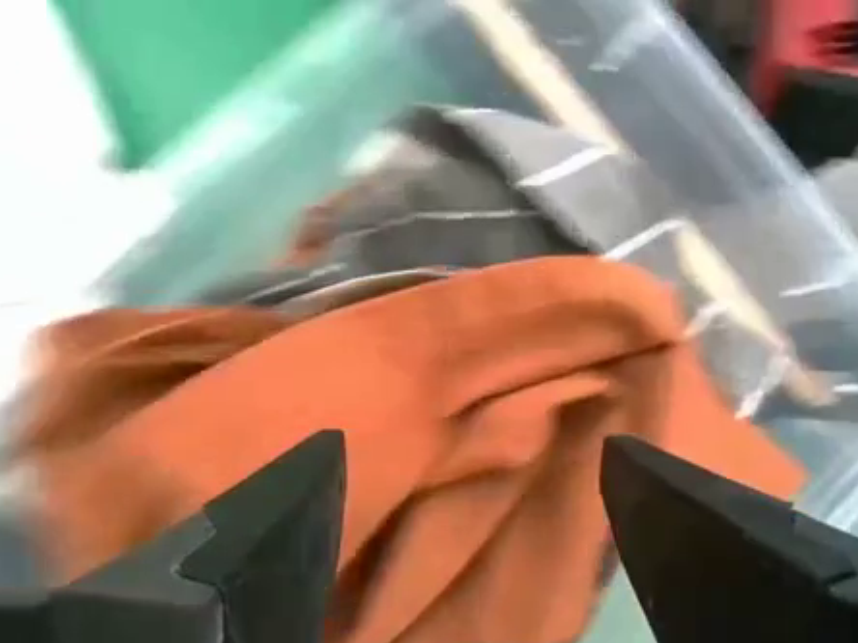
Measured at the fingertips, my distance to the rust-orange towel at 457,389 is 7 cm.
